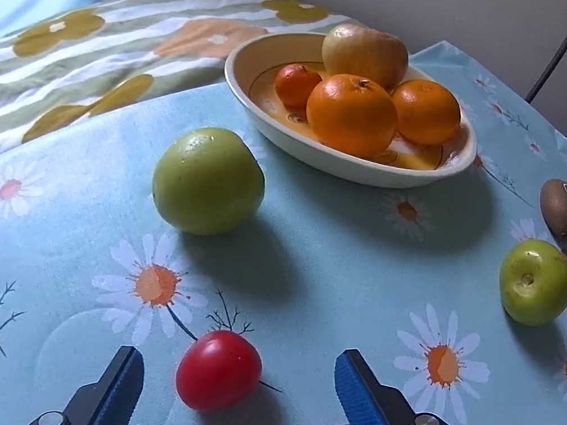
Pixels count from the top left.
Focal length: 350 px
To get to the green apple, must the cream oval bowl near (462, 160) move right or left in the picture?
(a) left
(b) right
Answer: a
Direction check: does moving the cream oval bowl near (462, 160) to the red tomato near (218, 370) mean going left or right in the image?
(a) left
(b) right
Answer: a
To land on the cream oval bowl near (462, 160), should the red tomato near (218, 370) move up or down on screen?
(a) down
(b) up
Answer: b
